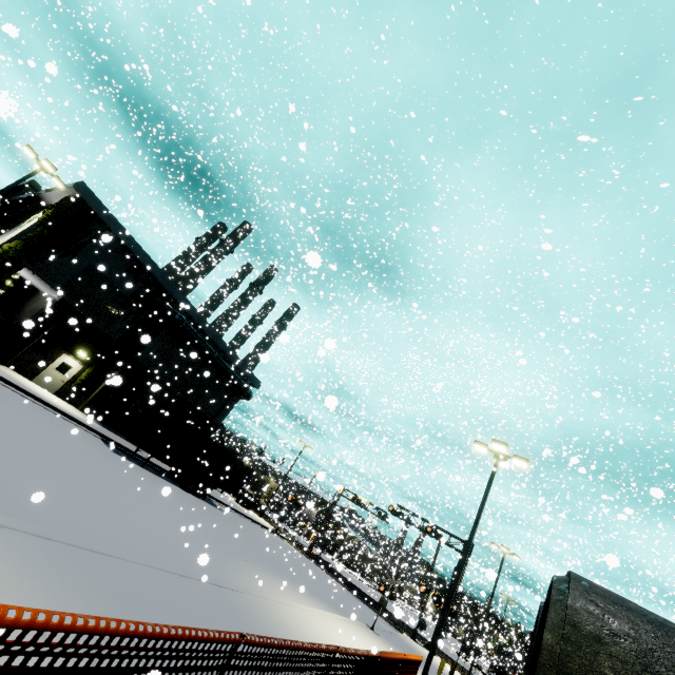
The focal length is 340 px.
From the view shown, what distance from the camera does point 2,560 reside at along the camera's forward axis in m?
4.63

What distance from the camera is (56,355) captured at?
22078mm

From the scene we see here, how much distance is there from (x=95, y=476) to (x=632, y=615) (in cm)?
1521

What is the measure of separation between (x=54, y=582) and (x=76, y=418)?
18283mm

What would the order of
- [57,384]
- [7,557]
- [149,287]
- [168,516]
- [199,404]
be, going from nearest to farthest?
[7,557]
[168,516]
[57,384]
[149,287]
[199,404]

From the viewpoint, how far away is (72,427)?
18.0 meters

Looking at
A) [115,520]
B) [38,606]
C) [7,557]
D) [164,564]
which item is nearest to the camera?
[38,606]

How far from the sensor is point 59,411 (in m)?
18.7

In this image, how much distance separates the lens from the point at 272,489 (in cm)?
4409

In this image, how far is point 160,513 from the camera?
44.9 feet

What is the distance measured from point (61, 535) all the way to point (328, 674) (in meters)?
5.58

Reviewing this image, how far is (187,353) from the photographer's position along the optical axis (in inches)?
1150

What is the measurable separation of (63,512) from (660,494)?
462 inches

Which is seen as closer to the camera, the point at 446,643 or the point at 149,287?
the point at 149,287

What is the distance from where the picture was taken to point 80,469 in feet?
39.4

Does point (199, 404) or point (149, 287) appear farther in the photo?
point (199, 404)

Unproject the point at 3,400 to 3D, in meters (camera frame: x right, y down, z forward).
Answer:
(-13.80, 2.59, 13.95)

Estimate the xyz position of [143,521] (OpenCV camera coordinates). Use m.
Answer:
(-6.46, 6.14, 11.27)

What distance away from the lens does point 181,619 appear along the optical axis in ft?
20.7

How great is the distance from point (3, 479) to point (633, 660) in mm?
10908

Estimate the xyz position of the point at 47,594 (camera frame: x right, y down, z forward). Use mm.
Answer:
(-3934, 3490, 4586)

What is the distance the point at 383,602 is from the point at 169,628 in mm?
20765

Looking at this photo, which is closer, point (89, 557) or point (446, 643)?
point (89, 557)
